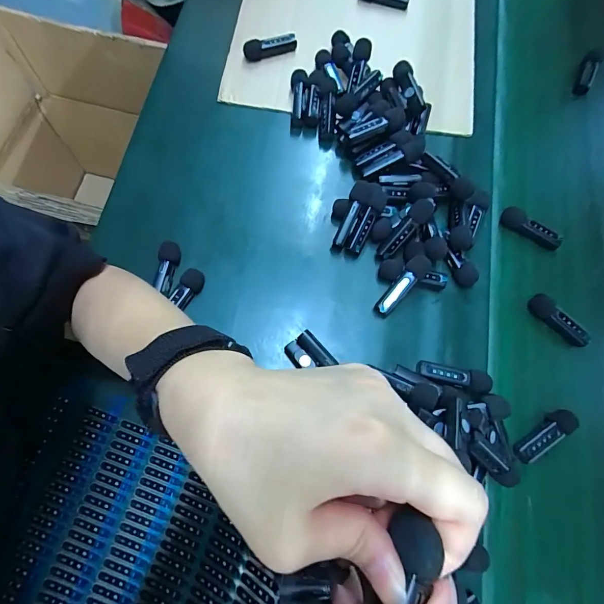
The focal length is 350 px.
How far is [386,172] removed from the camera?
383 millimetres

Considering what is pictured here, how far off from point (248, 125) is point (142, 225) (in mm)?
174

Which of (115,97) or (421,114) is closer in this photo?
(421,114)

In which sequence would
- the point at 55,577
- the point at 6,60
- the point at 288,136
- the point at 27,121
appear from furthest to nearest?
the point at 27,121
the point at 6,60
the point at 288,136
the point at 55,577

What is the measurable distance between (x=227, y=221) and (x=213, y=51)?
26.8 centimetres

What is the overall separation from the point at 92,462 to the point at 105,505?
1.45 inches

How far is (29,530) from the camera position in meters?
0.263

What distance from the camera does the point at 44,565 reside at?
0.257 meters

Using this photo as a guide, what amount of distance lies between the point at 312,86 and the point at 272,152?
0.279 feet

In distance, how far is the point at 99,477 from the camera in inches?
11.03

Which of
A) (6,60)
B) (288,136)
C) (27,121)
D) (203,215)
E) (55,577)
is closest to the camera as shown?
(55,577)

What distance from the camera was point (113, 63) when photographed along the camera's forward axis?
0.597 meters

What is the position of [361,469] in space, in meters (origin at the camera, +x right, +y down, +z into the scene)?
(0.017, 0.050, 0.103)

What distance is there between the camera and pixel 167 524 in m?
0.273

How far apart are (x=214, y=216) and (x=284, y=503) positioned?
318mm

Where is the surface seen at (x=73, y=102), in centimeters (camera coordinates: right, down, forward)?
(-45.2, -39.3, 68.3)

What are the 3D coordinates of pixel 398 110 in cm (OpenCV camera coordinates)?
(10.1, -20.2, 38.3)

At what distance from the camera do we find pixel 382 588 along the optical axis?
11.4 centimetres

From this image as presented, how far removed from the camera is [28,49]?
23.41 inches

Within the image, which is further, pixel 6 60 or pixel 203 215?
pixel 6 60

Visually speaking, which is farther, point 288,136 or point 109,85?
point 109,85

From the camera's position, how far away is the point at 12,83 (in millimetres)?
642

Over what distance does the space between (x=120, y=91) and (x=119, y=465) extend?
2.193 ft
